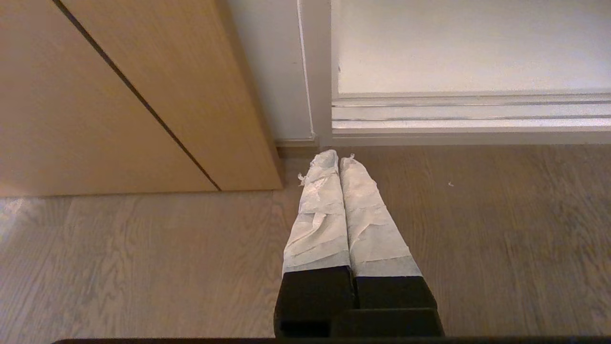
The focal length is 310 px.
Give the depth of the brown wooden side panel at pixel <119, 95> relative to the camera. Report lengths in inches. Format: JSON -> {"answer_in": 17.7}
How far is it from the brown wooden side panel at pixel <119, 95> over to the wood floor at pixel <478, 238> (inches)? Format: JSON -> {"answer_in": 29.6}
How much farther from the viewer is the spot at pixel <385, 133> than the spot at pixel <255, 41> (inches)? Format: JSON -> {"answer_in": 10.6}
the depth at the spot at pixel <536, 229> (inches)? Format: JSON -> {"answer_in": 27.4}
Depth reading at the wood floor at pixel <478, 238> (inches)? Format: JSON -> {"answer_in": 27.4}
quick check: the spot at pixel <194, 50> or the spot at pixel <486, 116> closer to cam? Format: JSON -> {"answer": "spot at pixel <194, 50>"}
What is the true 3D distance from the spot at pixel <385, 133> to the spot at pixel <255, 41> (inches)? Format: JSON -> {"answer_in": 16.1}
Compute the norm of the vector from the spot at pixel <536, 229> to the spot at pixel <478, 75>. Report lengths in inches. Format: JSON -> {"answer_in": 15.8}
